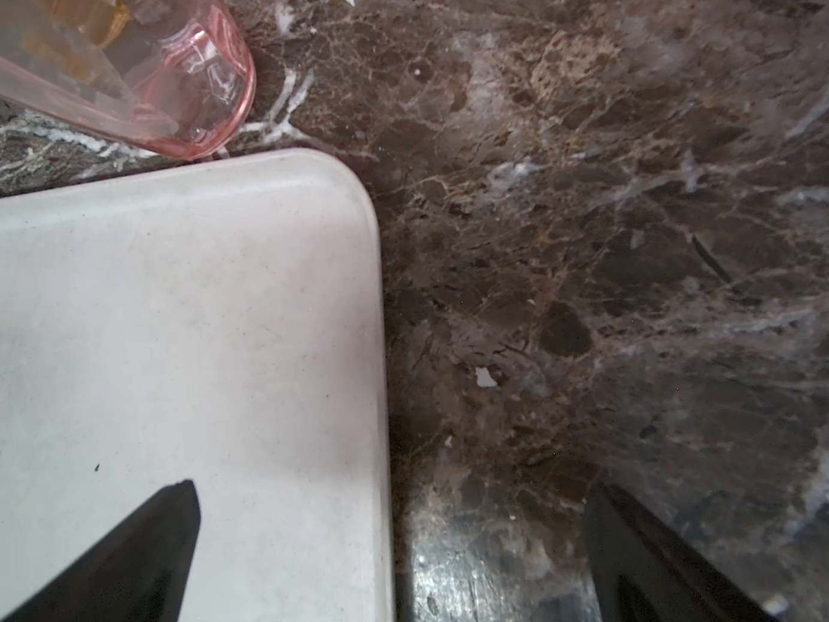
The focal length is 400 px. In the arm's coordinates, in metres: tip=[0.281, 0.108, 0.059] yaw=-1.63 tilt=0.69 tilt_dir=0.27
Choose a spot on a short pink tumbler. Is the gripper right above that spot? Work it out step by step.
Short pink tumbler: at (64, 6)
Going straight down, the gripper lands at: (425, 456)
Offset right in the image: about -0.075 m
Offset up in the image: about 0.111 m
Image right, in the arm's axes = (cos(yaw), sin(yaw)) = (cos(-1.63), sin(-1.63)) = (-0.059, -0.998)
Image up, in the arm's axes = (-sin(yaw), cos(yaw)) = (0.998, -0.059)
Move = offset right * image right + offset up * image up = -0.075 * (-0.059, -0.998) + 0.111 * (0.998, -0.059) = (0.115, 0.068) m
Target = tip + move = (0.281, 0.108) + (0.115, 0.068) = (0.396, 0.176) m
Length of the move = sqrt(0.115^2 + 0.068^2) = 0.134 m
Lined up (within 0.02 m)? 0.134 >= 0.02, so no
